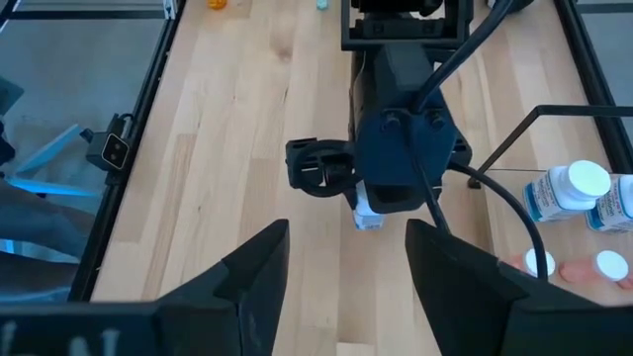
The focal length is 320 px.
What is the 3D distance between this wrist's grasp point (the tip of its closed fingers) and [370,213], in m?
0.262

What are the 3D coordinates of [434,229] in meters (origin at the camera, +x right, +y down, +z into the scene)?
(0.034, 0.016, 0.092)

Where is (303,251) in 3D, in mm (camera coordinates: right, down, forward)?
(-16, 103, 434)

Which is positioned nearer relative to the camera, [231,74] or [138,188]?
[138,188]

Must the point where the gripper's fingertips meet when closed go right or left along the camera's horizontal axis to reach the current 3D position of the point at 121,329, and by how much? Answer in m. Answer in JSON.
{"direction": "left", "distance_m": 0.032}

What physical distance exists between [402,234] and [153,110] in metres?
0.454

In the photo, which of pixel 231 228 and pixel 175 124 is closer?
pixel 231 228

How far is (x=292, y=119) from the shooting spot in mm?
523

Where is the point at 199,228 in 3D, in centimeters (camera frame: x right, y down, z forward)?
(-16.5, 7.6, 45.7)

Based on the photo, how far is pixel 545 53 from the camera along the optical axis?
0.545 metres

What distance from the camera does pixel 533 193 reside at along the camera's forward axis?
1.236 ft

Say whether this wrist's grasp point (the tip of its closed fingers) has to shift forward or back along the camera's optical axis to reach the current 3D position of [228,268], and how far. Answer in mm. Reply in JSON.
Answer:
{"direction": "back", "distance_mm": 40}

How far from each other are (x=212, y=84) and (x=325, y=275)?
37.8 centimetres

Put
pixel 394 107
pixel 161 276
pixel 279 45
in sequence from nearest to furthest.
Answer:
pixel 394 107, pixel 161 276, pixel 279 45

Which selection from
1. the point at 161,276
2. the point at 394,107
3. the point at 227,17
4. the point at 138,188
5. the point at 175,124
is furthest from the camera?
the point at 227,17

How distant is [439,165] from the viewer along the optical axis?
20.6cm

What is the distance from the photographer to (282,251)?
0.093m

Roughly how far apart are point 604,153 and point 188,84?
668 millimetres

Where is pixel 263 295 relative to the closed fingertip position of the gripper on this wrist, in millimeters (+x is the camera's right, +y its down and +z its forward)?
(-23, 10, -34)

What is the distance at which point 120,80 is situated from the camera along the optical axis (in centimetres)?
169.0

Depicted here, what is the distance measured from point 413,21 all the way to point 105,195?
49.2 centimetres

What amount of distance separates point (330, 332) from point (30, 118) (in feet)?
6.498

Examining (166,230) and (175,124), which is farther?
(175,124)

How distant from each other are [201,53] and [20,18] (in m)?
2.222

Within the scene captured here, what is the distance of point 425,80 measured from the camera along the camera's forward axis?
0.172m

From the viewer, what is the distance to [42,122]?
5.279ft

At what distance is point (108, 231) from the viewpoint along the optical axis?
0.465 m
